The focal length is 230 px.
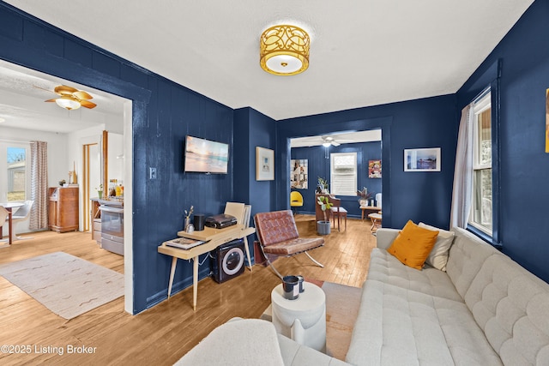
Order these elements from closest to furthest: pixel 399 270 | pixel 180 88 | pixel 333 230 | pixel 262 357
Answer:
pixel 262 357
pixel 399 270
pixel 180 88
pixel 333 230

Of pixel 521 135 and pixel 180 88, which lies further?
pixel 180 88

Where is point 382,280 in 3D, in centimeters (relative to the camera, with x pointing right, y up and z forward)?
(101, -92, 215)

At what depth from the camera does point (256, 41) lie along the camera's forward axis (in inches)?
77.4

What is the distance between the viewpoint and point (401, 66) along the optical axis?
2.45m

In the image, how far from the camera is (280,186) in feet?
15.3

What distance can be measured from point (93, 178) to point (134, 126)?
4848 millimetres

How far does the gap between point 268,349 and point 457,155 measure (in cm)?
315

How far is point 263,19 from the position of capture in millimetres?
1694

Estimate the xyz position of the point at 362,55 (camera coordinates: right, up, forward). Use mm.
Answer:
(848, 1233, 2217)

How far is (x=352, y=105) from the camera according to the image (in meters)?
3.69

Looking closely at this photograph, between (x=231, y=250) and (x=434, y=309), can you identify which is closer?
(x=434, y=309)

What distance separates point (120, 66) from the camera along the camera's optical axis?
2.28 metres

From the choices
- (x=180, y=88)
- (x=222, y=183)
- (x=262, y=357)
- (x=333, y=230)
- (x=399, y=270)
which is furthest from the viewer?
(x=333, y=230)

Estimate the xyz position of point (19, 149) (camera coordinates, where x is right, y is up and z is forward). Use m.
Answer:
(-6.33, 0.83, 5.70)

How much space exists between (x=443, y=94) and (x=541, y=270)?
261 centimetres

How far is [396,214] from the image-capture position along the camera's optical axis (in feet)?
11.7

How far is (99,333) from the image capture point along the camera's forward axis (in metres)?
2.09

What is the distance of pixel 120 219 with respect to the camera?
162 inches

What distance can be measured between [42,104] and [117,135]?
4.28 feet

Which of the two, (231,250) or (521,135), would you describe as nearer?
(521,135)

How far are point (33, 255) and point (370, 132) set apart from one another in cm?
771

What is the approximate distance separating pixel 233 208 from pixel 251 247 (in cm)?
82
